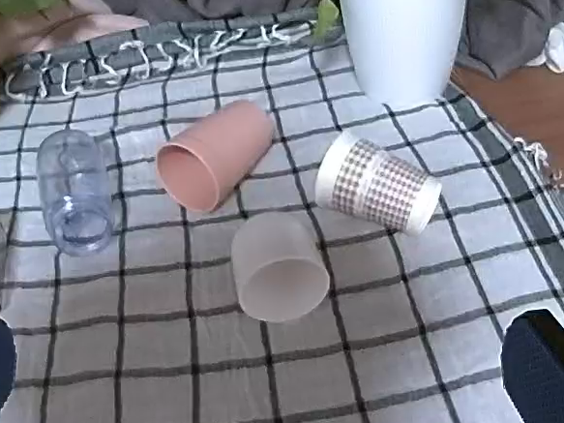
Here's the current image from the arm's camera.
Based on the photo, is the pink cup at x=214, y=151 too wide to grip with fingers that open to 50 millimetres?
Yes
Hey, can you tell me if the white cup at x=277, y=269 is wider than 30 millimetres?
Yes
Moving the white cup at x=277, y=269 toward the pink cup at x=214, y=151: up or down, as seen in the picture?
Up
